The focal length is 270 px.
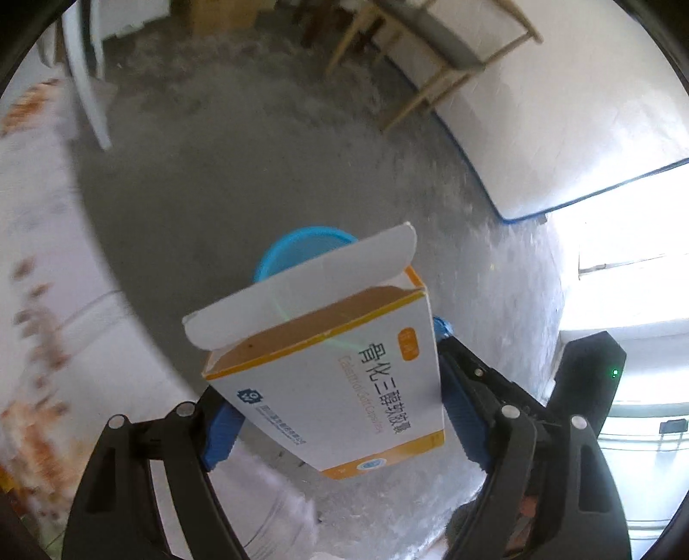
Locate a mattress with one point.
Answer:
(581, 108)

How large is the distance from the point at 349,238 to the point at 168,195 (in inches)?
19.12

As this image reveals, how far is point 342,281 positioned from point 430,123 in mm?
1264

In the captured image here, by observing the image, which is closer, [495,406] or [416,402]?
[495,406]

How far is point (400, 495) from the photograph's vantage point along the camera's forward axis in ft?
2.333

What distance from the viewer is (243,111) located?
64.3cm

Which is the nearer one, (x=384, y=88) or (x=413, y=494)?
(x=413, y=494)

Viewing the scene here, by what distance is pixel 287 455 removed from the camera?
58.8cm

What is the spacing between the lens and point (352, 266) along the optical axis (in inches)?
2.71

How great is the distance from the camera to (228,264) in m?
0.592

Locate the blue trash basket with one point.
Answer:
[302, 250]

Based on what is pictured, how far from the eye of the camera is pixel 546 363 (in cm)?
122.7

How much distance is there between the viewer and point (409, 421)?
103 mm

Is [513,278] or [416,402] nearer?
[416,402]

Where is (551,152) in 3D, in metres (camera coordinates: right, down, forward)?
(0.844, -0.560, 0.720)

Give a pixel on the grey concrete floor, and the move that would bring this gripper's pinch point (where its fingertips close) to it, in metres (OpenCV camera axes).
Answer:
(259, 151), offset (-0.243, -0.430, 0.523)

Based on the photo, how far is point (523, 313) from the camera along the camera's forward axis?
1.117 metres

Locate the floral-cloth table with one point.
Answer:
[39,302]

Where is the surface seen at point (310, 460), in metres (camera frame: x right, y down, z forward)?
(-0.017, 0.085, 0.111)

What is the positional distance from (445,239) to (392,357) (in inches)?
36.45

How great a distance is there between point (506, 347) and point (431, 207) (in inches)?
27.86
